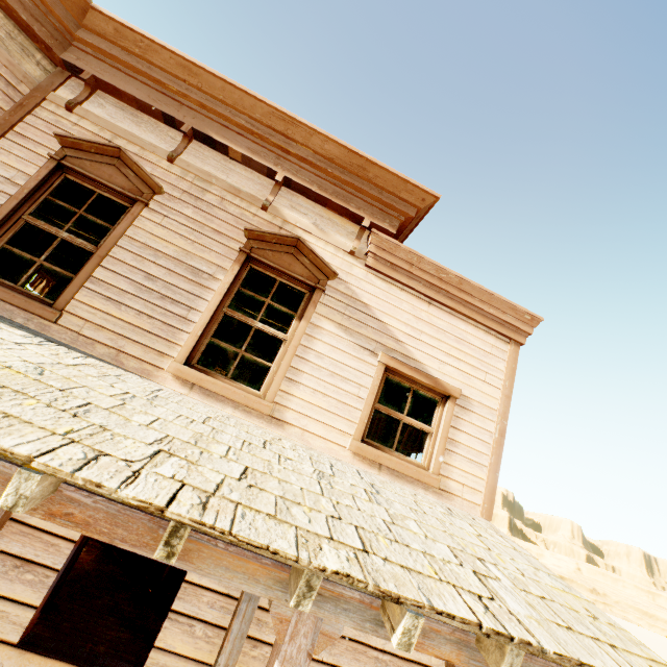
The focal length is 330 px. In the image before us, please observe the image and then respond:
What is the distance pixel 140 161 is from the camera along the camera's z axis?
450 centimetres

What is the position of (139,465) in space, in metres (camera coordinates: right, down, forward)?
(-1.06, 0.72, 1.81)

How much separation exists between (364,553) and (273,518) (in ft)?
1.88

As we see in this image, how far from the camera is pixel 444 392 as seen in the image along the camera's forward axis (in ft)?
15.3

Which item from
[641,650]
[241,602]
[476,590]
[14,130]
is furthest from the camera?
[14,130]

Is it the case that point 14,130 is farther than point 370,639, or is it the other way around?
point 14,130

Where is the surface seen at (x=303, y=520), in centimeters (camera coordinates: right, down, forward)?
(-18, 113, 202)

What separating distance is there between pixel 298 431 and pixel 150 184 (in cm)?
372

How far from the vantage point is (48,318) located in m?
3.61

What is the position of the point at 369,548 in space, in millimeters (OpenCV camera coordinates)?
(220, 1315, 2037)

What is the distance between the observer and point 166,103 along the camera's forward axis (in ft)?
15.1

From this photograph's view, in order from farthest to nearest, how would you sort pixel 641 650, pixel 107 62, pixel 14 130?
pixel 107 62, pixel 14 130, pixel 641 650

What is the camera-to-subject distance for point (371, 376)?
14.6ft

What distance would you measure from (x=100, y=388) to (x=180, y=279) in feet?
5.95

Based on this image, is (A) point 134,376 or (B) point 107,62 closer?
(A) point 134,376

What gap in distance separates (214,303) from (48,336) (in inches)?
68.1

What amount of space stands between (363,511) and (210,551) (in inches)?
49.1

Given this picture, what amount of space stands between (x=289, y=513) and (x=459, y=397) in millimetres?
3311

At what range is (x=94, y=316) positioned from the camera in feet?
12.4

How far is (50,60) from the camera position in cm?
450

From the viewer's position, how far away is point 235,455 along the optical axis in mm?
2590

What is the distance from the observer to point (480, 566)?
2.57 m

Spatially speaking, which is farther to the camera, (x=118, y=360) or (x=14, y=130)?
(x=14, y=130)
